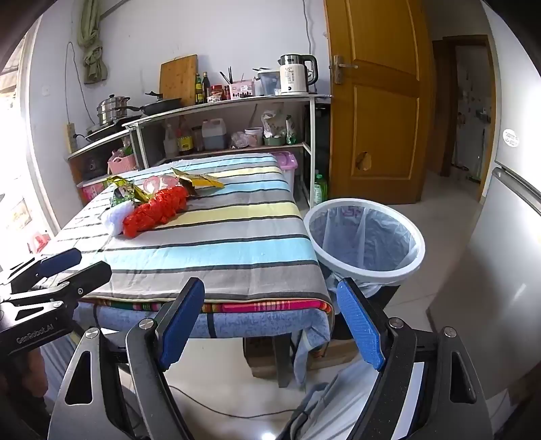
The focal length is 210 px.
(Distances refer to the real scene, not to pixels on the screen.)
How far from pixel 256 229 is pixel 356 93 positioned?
1.133 m

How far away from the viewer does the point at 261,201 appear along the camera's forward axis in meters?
0.372

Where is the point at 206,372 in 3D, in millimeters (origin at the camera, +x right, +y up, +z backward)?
(-202, -466, -531)

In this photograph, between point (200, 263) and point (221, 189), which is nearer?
point (200, 263)

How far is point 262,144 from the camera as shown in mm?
1341

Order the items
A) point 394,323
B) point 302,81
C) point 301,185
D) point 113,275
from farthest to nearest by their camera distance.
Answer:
point 301,185 → point 302,81 → point 113,275 → point 394,323

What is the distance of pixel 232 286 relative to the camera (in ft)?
0.680

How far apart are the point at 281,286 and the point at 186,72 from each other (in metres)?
1.570

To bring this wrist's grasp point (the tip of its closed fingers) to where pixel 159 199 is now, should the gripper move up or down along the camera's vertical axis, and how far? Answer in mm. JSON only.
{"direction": "up", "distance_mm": 84}

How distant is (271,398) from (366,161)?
132.4cm

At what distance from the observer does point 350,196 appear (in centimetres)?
131.4

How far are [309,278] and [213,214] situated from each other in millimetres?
202

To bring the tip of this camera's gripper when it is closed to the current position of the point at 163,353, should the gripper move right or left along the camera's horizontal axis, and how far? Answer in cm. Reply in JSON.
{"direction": "left", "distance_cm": 3.9}

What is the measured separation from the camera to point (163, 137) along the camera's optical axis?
1291 millimetres

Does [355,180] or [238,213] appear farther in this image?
[355,180]

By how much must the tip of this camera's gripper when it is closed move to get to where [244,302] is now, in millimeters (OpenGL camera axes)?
(-25, -36, -61)

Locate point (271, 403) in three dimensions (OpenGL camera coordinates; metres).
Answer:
(0.007, -0.513, -0.446)

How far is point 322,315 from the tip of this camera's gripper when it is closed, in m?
0.098

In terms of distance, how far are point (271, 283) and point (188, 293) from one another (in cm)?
12.9

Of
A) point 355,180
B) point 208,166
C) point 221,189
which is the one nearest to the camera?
point 221,189

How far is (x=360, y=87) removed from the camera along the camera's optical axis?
918mm

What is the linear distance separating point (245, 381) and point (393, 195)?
1.457 m

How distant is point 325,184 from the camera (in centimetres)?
126.2

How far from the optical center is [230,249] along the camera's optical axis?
261 millimetres

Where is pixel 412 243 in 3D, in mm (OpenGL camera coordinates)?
(286, -32, -345)

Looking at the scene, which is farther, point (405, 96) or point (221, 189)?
point (405, 96)

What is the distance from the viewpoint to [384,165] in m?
1.194
